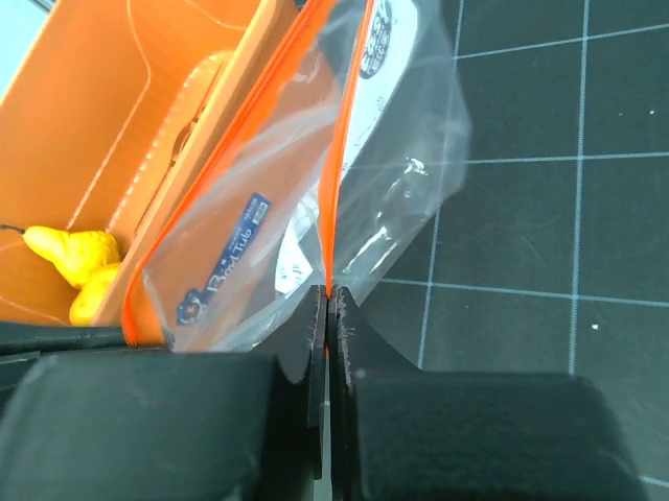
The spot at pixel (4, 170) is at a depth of 15.5 inches.
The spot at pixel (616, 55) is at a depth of 12.6 inches.
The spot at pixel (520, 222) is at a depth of 12.5 inches.
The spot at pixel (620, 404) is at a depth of 10.3 inches.
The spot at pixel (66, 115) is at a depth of 16.5 inches.
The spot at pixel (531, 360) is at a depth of 11.4 inches.
